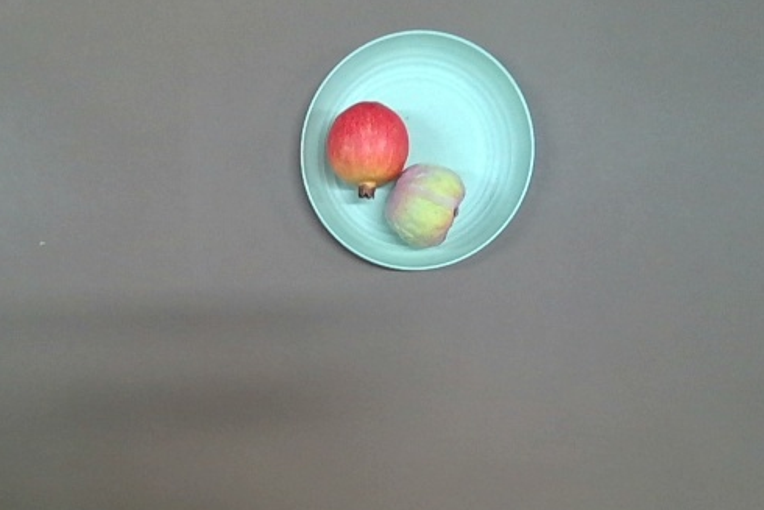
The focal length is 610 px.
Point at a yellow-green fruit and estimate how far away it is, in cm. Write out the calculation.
Position in the image: (423, 205)
Edges: (405, 241), (442, 167)
Size in pixels = √((442 − 405)² + (241 − 167)²) = 83 px
Actual size ≈ 7.4 cm
Distance from the camera = focal length × actual size ÷ size in pixels = 610 × 7.4 ÷ 83 = 54.4 cm
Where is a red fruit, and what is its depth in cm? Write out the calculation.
Position in the image: (368, 136)
Edges: (337, 175), (397, 116)
Size in pixels = √((397 − 337)² + (175 − 116)²) = 84 px
Actual size ≈ 7.5 cm
Distance from the camera = focal length × actual size ÷ size in pixels = 610 × 7.5 ÷ 84 = 54.5 cm
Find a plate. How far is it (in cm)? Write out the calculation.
Position in the image: (462, 105)
Edges: (417, 30), (417, 269)
Size in pixels = 269 − 30 = 239 px
Actual size ≈ 22.6 cm
Distance from the camera = focal length × actual size ÷ size in pixels = 610 × 22.6 ÷ 239 = 57.7 cm
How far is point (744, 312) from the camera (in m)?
0.618
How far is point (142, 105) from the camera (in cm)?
60.2
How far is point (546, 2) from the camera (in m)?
0.576
